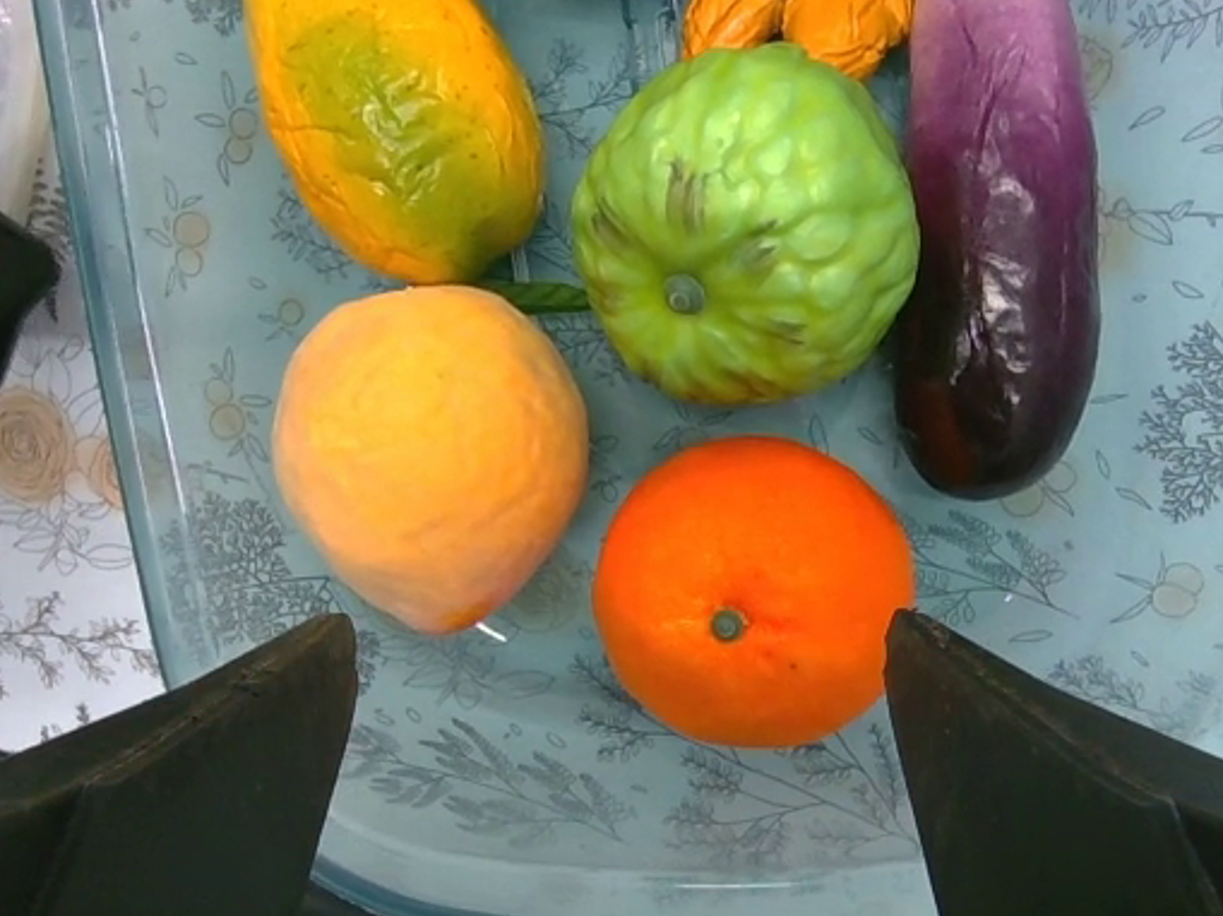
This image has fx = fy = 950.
the green fruit physical width = 2.7 inches.
the purple eggplant depth = 7.9 inches.
